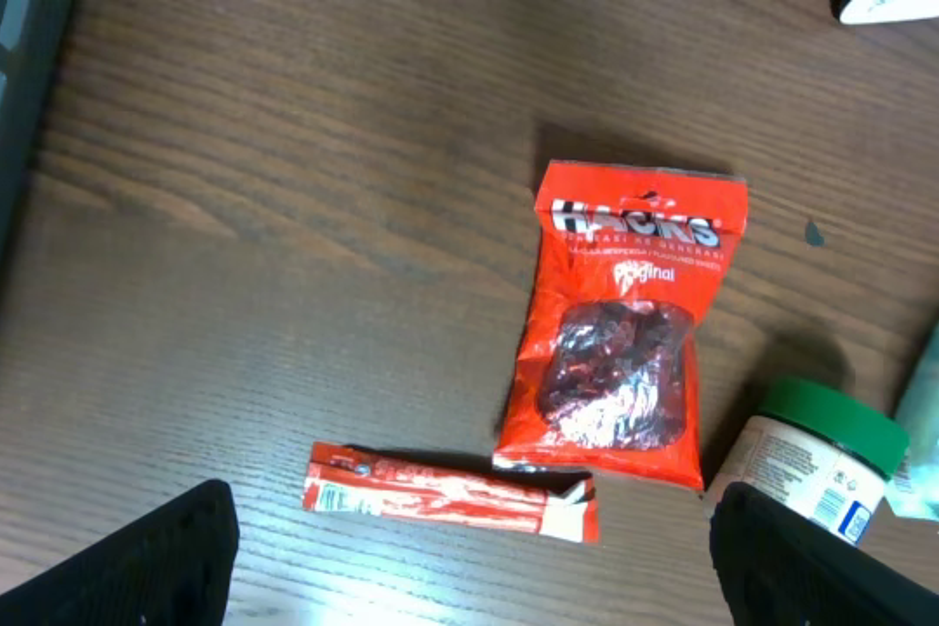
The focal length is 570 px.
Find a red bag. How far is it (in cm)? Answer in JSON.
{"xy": [642, 225], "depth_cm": 27.8}
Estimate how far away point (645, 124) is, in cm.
31.0
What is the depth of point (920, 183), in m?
0.334
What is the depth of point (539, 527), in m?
0.296
